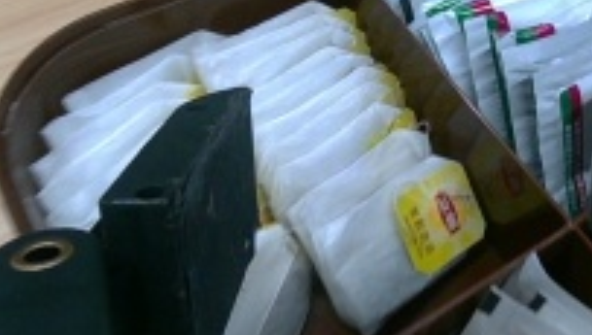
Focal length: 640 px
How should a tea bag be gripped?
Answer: Pinch it gently by an edge so the thin paper doesn't tear.
What's the straight distance from the spot at pixel (220, 36) over to the white tea bags near (348, 155)? Reply in plain English.
Answer: The estimated distance from the white tea bags near (348, 155) to the spot at pixel (220, 36) is 6.3 centimetres.
Which of the two, the spot at pixel (450, 304) or the white tea bags near (348, 155), is further from the camera? Reply in plain English.
Answer: Between the spot at pixel (450, 304) and the white tea bags near (348, 155), the greater distance from the camera belongs to the white tea bags near (348, 155).
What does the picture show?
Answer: A dark gripper reaches into a brown compartmented tray holding rows of white tea bags with yellow tags, next to other packets and sachets.
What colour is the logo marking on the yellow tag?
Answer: Red
